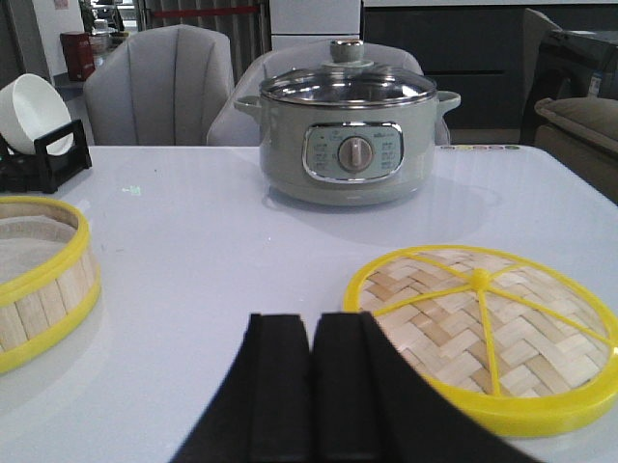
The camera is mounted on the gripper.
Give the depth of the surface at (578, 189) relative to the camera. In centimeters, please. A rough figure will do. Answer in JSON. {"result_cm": 68}
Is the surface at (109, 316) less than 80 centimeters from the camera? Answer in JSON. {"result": true}
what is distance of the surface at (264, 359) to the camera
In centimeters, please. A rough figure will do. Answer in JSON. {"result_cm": 10}
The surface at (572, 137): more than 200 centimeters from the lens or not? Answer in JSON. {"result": false}
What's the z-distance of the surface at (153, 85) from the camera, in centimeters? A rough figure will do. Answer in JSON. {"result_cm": 148}
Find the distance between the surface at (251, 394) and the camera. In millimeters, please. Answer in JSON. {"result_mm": 86}
